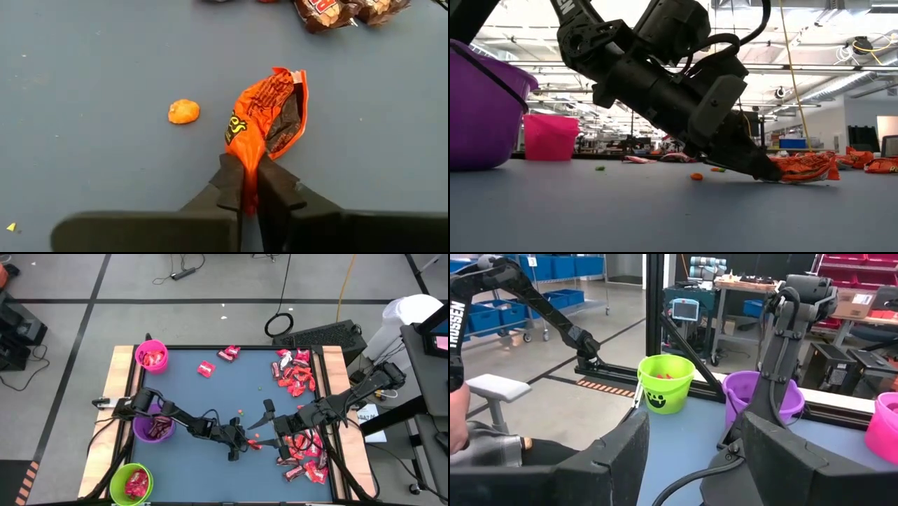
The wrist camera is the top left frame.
1. Give me the direct distance from the orange-red candy wrapper near [269, 115] to pixel [289, 117].
around 0.5 in
2. Between pixel [72, 133] and pixel [407, 168], how far is it?
around 6.6 in
3. Is distance camera to the orange-red candy wrapper near [269, 115] smaller than 2 in? Yes or no?
no
4. Need to know the nearer one: pixel [39, 35] or pixel [13, 131].
pixel [13, 131]
5. Determine the distance from pixel [13, 131] to pixel [281, 194].
around 4.9 in
6. Is pixel [72, 133] further away from the camera than pixel [281, 194]? Yes or no?
yes
